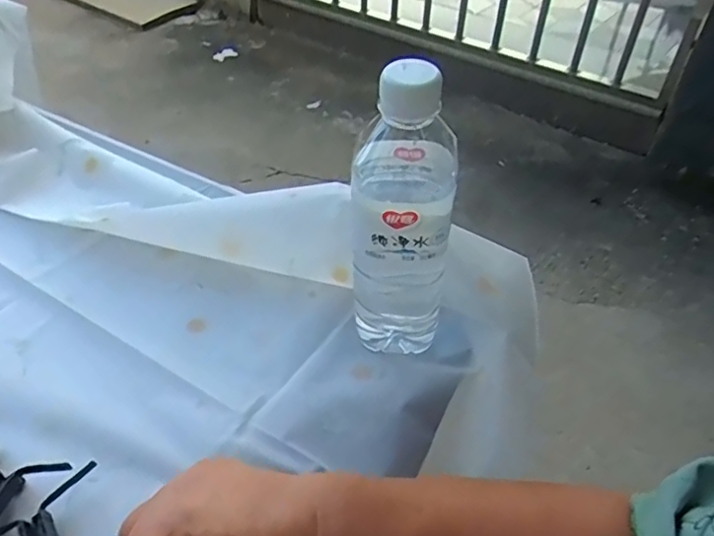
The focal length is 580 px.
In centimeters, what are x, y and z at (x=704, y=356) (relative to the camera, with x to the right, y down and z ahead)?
(65.8, 16.7, 109.8)

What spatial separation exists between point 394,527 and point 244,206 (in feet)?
0.91

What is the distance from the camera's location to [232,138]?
1674 mm

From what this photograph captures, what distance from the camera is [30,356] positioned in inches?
16.92

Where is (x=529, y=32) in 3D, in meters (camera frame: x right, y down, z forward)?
(0.599, -0.822, 2.020)

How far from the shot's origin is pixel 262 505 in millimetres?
299

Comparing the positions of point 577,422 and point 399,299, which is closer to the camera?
point 399,299

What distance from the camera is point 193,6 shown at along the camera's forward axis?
7.190 ft

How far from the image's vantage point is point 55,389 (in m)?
0.41

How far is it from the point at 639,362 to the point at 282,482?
3.036ft

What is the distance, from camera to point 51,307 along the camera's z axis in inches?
17.99

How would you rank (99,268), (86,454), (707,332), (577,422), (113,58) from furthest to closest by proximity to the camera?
(113,58)
(707,332)
(577,422)
(99,268)
(86,454)

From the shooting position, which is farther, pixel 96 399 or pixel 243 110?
pixel 243 110

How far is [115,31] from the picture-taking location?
2.10m

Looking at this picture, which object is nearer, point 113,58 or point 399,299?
point 399,299

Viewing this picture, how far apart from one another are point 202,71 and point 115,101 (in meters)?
0.37

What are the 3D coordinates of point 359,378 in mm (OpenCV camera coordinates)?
(2, 78, 408)

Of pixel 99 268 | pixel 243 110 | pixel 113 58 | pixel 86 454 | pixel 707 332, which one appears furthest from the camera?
pixel 113 58

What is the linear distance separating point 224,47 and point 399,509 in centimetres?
200.5

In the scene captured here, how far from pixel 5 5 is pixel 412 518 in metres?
0.81

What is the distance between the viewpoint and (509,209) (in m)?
1.47

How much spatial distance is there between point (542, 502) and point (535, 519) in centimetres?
1.2

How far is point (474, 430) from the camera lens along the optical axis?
97.6 centimetres
